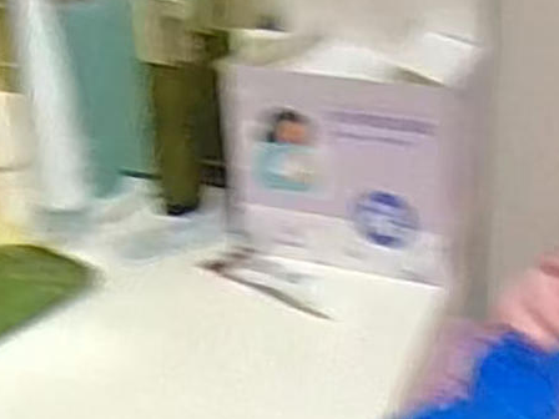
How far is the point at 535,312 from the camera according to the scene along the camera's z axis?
567 mm

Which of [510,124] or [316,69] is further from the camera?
[510,124]

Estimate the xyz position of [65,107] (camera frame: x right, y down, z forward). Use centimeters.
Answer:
(-13.9, -6.6, 66.2)

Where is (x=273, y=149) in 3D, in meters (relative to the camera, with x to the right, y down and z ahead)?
(-0.003, -0.038, 0.624)

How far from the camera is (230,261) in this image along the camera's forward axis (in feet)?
2.107

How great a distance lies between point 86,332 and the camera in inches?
22.82

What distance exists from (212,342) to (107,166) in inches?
9.25

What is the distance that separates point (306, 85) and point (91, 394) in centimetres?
21.6

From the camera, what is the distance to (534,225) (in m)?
0.679

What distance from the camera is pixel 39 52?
64.4 centimetres

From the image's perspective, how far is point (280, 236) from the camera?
0.645 metres

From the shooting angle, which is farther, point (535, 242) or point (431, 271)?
point (535, 242)

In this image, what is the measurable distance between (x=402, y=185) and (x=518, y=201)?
0.390 ft

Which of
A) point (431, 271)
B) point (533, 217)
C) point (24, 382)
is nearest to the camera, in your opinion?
point (24, 382)

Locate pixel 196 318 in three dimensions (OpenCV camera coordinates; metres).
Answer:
(-0.048, 0.063, 0.587)

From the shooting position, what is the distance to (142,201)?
73.4 cm

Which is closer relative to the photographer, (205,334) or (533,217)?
(205,334)

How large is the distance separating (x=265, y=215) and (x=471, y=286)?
0.162 meters

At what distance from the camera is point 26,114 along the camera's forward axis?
0.655 metres

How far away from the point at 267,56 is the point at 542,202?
21.4 cm

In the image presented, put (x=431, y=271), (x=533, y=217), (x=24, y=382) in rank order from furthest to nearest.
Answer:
(x=533, y=217) → (x=431, y=271) → (x=24, y=382)

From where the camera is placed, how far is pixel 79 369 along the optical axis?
55.9cm

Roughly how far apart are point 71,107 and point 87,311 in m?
0.147
